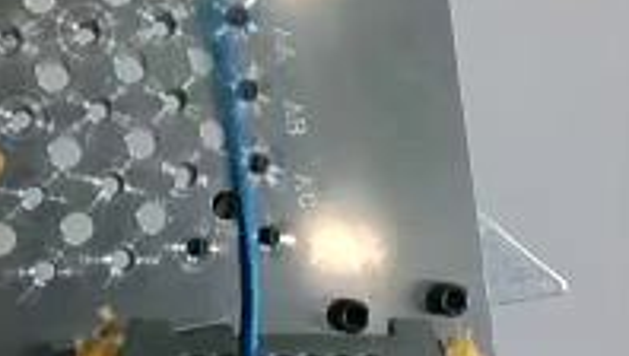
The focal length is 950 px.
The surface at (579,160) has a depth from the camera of 306 mm.
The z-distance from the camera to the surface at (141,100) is 252 mm.
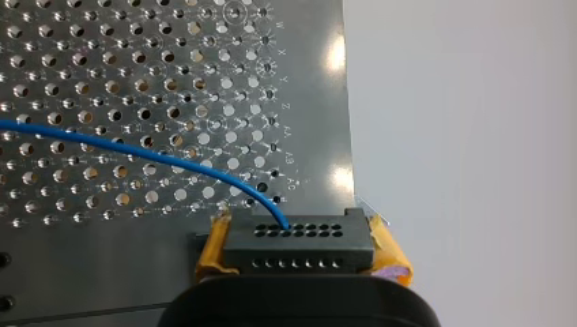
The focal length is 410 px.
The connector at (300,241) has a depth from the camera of 112 mm.
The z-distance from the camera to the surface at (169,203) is 299 mm.
